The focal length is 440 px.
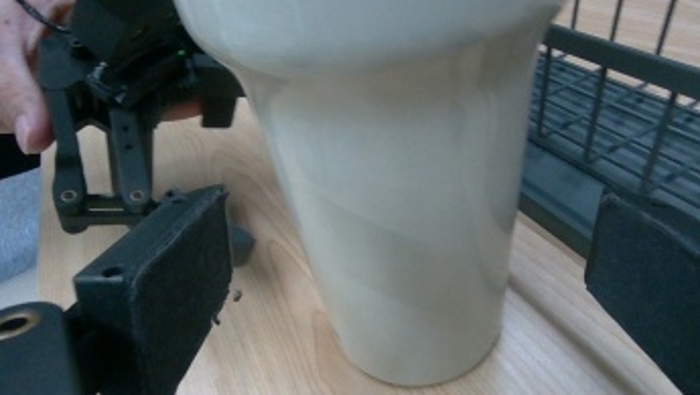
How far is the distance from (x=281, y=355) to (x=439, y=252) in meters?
0.105

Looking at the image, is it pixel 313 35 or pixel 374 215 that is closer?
pixel 313 35

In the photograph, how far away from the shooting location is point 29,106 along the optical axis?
0.190 meters

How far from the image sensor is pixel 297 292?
224 millimetres

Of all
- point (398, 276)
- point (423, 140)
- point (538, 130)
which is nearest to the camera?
point (423, 140)

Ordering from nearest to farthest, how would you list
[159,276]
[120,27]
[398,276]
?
1. [159,276]
2. [398,276]
3. [120,27]

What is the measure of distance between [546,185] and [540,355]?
0.090 metres

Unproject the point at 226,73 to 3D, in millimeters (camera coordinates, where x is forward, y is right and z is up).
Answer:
(220, -61, 62)

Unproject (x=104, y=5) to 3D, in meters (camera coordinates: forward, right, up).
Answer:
(0.167, -0.092, 0.073)

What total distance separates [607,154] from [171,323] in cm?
26.4

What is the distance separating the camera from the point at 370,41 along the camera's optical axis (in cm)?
8.6

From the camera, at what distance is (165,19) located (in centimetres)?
19.5

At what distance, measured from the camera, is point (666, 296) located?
0.232 feet

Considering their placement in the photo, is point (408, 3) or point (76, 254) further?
point (76, 254)

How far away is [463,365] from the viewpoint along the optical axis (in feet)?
0.560

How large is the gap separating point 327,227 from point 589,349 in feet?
0.408

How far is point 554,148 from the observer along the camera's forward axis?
9.44 inches

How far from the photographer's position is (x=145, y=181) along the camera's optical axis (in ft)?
0.596

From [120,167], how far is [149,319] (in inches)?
5.36

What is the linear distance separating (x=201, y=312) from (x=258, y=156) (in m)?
0.255

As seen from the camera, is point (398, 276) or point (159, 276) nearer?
point (159, 276)

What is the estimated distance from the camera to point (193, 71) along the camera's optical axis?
0.698ft

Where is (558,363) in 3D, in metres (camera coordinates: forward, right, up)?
(0.173, 0.083, -0.066)
